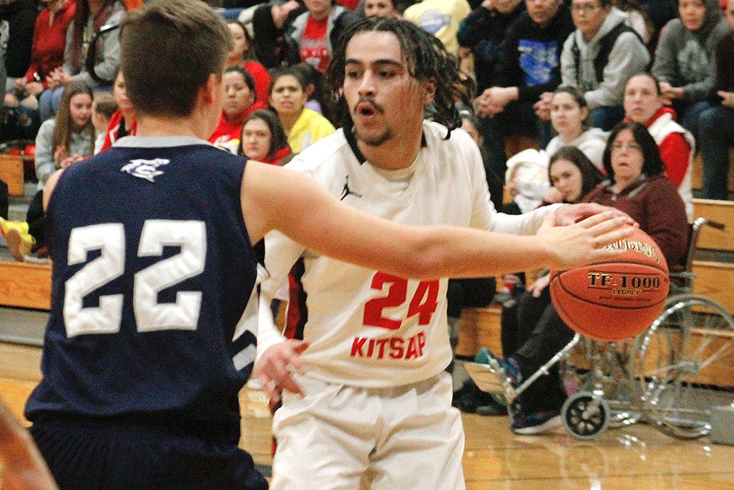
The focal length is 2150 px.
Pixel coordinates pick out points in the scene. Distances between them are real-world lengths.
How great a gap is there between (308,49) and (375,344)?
1184 cm

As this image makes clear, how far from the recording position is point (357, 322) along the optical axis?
5.81 metres

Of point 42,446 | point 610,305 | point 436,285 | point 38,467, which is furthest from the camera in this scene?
point 610,305

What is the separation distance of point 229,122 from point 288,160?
2.73 meters

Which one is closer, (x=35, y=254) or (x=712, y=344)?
(x=712, y=344)

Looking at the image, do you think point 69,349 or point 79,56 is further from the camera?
point 79,56

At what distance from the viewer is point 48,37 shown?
21.5 m

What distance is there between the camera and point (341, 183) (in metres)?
6.00

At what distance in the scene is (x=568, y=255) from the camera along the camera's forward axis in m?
4.46

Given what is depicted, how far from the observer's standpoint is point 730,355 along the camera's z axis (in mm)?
12773

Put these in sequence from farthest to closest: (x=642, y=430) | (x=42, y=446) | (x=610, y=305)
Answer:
(x=642, y=430) → (x=610, y=305) → (x=42, y=446)

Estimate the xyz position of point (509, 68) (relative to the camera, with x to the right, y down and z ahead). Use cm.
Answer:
(107, -132, 1605)

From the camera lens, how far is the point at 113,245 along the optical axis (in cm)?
384

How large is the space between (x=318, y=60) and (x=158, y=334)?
1367 centimetres

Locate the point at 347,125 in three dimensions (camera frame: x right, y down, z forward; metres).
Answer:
(-0.06, -0.35, 6.34)

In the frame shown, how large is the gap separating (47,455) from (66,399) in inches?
4.1

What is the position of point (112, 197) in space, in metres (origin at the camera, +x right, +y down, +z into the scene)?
(-0.47, -0.09, 3.93)

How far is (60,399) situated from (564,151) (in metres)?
9.30

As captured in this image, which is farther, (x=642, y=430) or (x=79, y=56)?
(x=79, y=56)

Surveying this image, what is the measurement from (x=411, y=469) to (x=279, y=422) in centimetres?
42

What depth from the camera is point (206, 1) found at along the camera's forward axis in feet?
69.7

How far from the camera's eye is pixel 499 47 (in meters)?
16.4

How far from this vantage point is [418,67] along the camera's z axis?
6.39m
